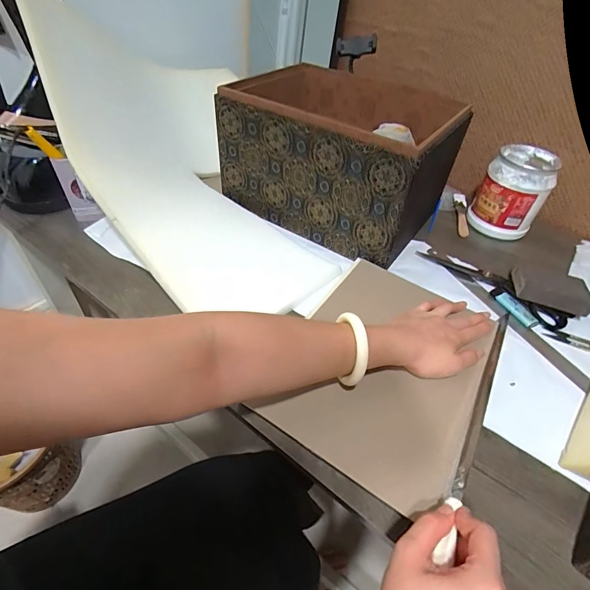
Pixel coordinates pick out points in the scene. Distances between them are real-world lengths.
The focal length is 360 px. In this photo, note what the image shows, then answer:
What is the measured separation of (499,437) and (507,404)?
4.9cm

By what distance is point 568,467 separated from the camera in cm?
38.6

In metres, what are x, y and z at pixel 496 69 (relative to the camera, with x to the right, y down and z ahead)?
(0.397, -0.444, 0.704)

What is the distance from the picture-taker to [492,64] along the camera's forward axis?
2.302ft

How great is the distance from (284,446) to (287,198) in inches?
16.32

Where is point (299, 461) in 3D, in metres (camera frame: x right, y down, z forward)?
(0.005, 0.176, 0.379)

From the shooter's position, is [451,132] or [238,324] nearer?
[238,324]

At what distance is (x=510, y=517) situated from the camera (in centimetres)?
35.2

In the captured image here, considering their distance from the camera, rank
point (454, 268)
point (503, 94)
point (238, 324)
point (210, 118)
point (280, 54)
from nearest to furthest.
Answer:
point (238, 324) → point (454, 268) → point (503, 94) → point (280, 54) → point (210, 118)

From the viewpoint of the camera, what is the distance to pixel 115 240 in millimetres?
612

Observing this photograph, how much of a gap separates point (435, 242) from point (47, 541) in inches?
28.83

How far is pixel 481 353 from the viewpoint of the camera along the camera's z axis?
46.7 centimetres

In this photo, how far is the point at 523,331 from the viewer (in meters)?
0.529

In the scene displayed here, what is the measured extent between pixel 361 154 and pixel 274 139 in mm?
153

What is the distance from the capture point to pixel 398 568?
0.261 m

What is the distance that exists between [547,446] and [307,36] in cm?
107.9

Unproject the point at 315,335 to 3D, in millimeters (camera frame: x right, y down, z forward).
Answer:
(21, 41, 362)

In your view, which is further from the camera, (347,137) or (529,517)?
(347,137)

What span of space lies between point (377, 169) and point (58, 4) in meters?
0.623

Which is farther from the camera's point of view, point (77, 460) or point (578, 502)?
point (77, 460)

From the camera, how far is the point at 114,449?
112.3 cm

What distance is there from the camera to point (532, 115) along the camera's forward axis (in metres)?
0.710

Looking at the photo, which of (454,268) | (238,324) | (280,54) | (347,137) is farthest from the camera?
(280,54)
